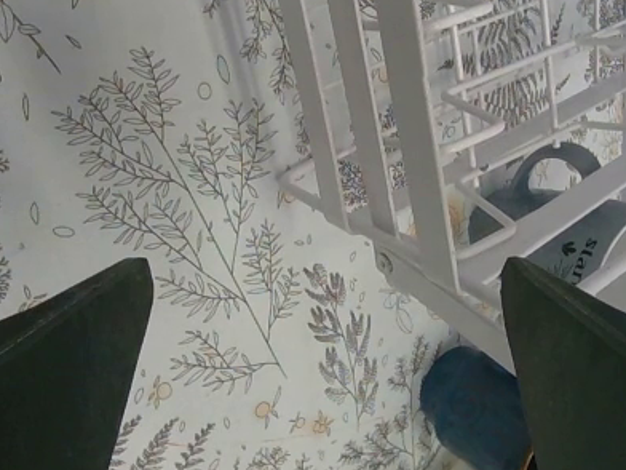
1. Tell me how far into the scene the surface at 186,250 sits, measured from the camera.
The depth is 25.7 cm.
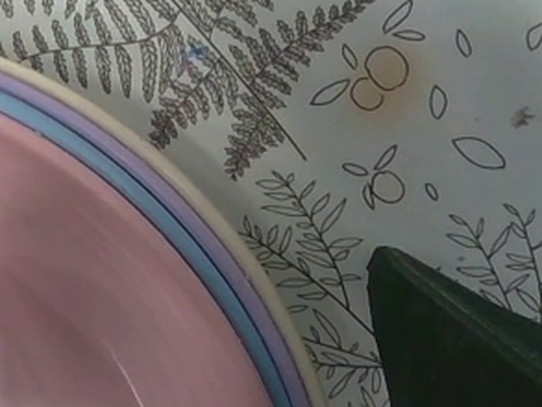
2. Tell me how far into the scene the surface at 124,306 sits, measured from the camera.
The depth is 13.2 cm.
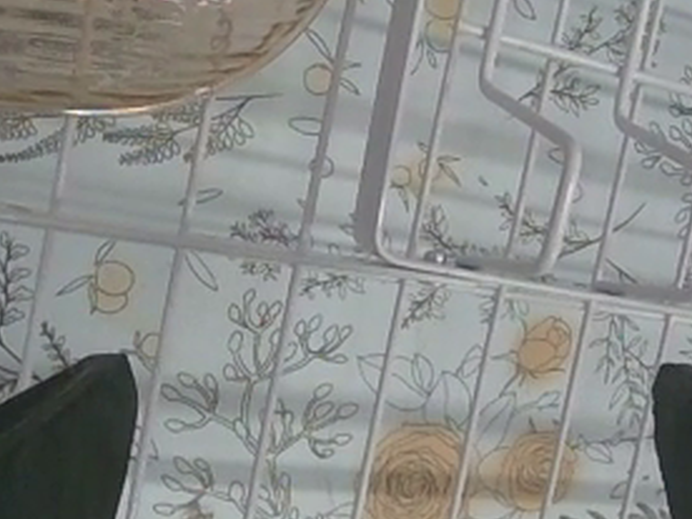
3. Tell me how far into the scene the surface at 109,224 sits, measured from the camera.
The depth is 24.5 cm.
